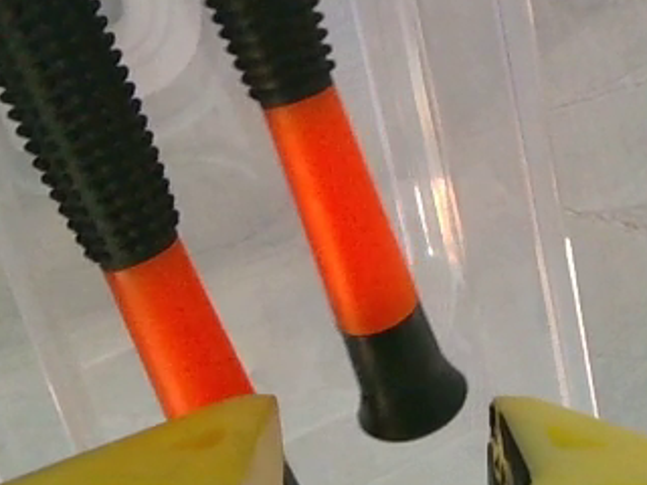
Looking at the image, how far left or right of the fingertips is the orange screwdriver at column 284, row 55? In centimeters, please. 1.2 centimetres left
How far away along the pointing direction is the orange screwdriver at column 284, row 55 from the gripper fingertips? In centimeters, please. ~2.0 centimetres
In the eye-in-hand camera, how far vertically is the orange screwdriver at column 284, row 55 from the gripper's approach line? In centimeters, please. 4.0 centimetres up
